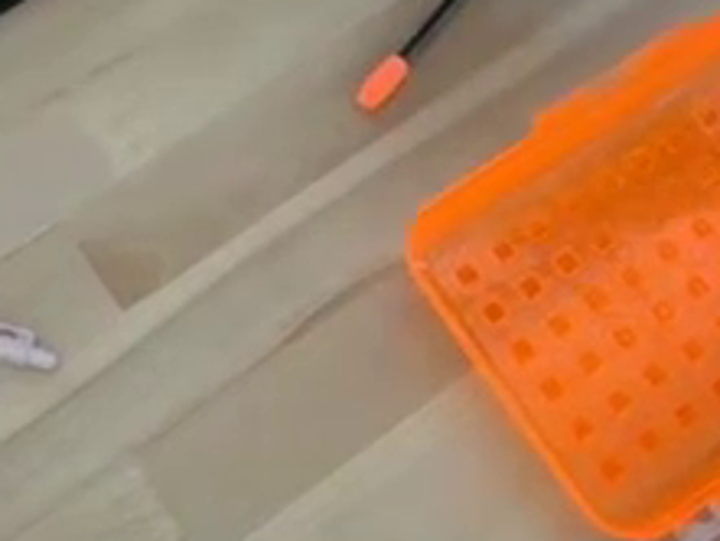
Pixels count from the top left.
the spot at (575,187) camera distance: 41.6cm
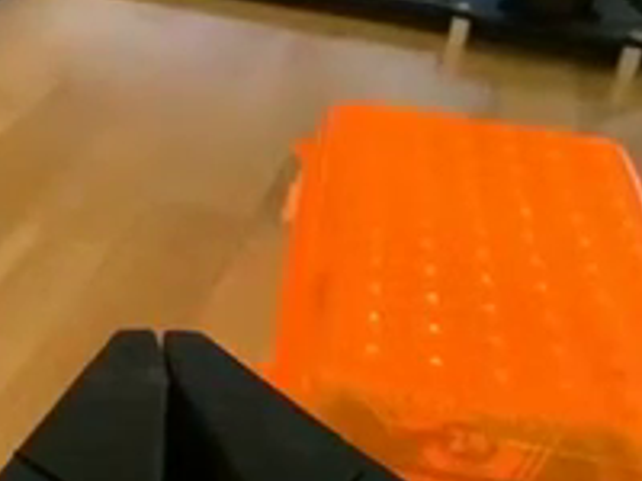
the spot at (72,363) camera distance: 37.0cm
